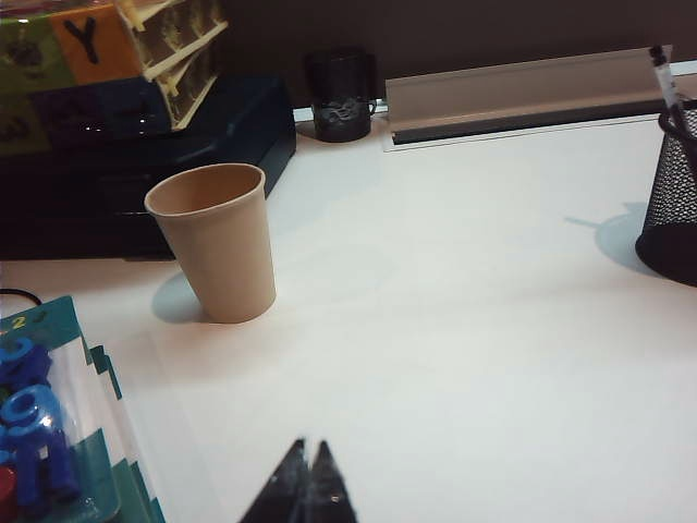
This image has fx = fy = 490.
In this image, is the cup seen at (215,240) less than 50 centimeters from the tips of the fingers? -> yes
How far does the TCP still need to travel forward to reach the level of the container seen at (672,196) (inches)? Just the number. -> 9.4
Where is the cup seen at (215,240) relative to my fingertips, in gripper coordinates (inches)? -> left 3.2, down 2.2, forward 8.2
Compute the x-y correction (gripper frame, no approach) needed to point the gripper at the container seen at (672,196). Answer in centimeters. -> right 21.0, down 3.9
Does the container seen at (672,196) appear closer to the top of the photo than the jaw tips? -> yes
